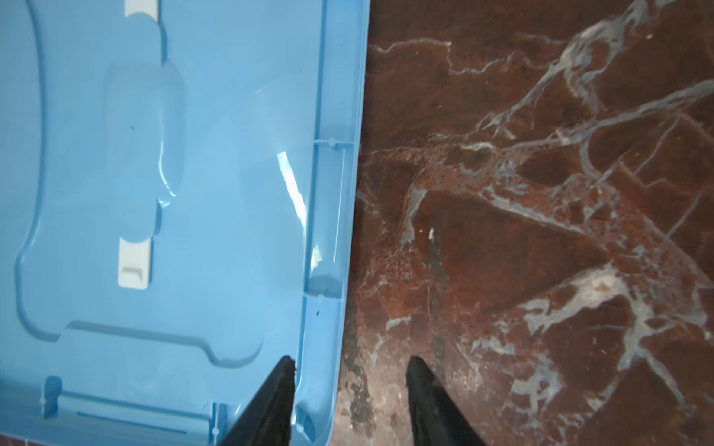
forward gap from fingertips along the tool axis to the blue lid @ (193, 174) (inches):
2.9
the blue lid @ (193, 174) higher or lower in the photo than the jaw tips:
higher
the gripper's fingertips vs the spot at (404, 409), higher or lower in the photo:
higher
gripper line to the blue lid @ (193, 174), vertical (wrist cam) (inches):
up: 1.9
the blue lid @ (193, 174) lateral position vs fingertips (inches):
left: 3.3
